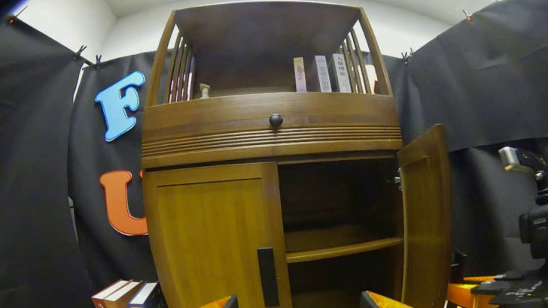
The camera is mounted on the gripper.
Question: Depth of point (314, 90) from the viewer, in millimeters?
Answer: 724 millimeters.

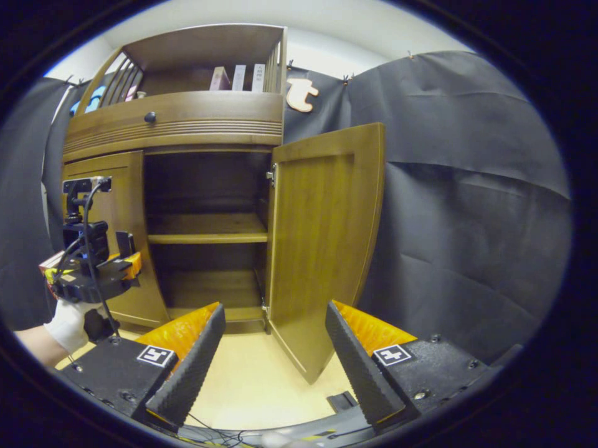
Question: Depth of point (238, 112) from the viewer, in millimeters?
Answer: 336 millimeters.

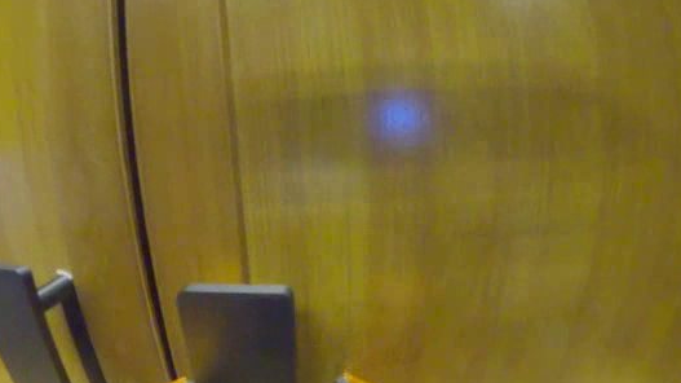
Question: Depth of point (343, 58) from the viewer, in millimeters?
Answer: 105 millimeters.

